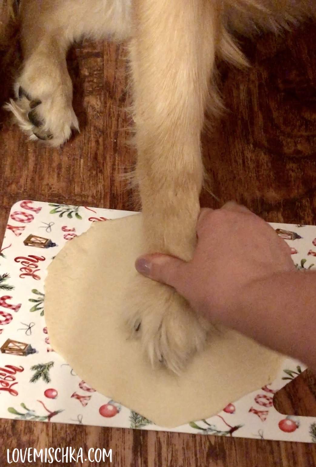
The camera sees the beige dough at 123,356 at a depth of 0.608 meters.
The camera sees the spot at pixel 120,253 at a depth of 0.655 meters.
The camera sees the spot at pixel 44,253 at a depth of 0.646 meters.
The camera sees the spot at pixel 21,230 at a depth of 0.652 meters.
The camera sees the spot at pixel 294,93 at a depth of 0.775 meters.
